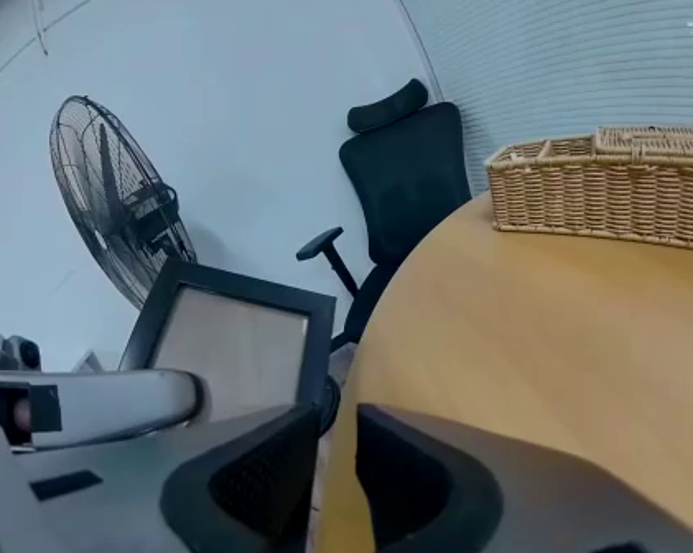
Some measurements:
Need depth of point (438, 148) from the camera. 82.0 centimeters
What distance separates point (497, 425) from the camera? 12.3 centimeters
How much distance separates the camera from point (458, 218)? 37.7 centimeters
Point (458, 218) and point (198, 198): distance? 93.4 centimeters
Range to point (216, 158)? 84.6 centimeters
Quick one: depth of point (382, 381)? 19.0 centimeters
